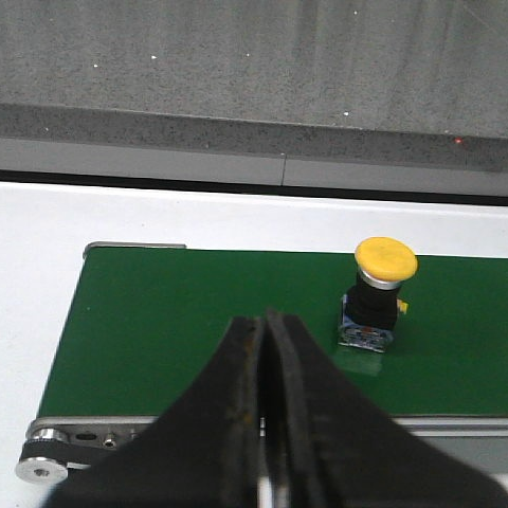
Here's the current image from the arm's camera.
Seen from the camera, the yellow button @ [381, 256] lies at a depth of 31.5 cm.
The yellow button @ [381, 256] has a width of 3.6 cm.
